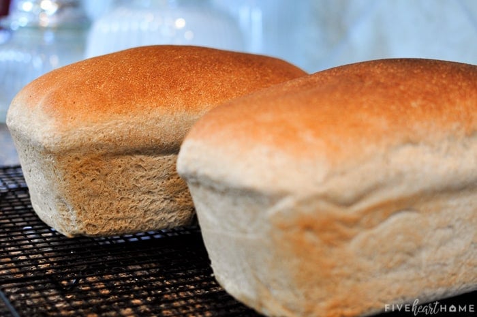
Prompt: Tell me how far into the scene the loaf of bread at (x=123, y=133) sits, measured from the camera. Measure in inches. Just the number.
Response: 25.4

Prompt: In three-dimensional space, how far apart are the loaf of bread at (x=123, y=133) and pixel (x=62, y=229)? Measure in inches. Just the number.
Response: 3.2

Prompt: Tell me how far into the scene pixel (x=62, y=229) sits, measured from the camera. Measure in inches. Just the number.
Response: 26.4

